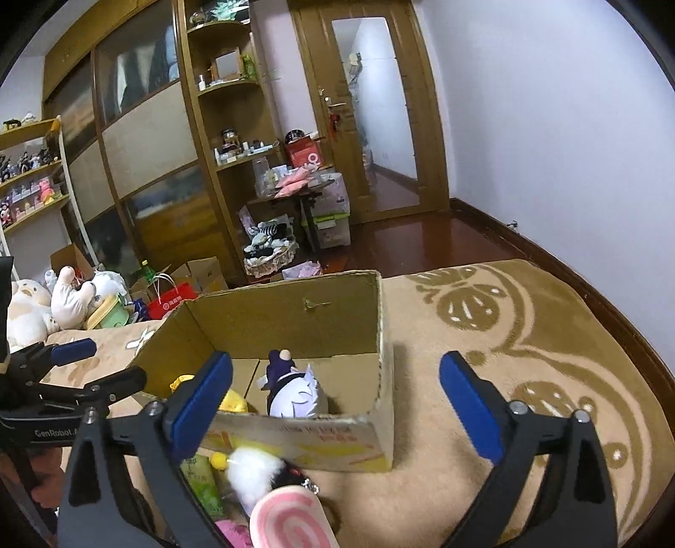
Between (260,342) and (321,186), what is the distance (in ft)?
3.158

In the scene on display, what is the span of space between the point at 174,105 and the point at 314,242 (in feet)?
3.588

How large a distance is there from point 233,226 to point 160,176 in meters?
0.539

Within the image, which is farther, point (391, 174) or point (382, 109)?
point (391, 174)

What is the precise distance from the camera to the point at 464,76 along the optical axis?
111.6cm

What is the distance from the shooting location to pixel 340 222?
154.8 centimetres

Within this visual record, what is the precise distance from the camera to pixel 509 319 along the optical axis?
11.04 inches

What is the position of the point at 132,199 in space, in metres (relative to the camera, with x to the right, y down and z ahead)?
(-1.273, -0.504, 1.192)

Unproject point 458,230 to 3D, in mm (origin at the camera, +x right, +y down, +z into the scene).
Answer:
(837, -341, 1626)

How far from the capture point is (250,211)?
146.4 centimetres

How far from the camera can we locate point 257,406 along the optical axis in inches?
10.06

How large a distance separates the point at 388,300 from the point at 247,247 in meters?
1.182

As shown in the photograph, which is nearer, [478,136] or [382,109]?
[478,136]

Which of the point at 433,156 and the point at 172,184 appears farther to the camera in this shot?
the point at 433,156

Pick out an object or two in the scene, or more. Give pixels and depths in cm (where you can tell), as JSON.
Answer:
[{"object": "white fluffy toy", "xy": [253, 467], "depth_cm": 15.1}, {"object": "pink swirl toy", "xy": [291, 520]}]

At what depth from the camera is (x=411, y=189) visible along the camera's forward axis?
1.921 m

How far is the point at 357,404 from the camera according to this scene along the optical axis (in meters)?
0.237

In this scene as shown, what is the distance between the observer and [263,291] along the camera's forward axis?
0.262 m
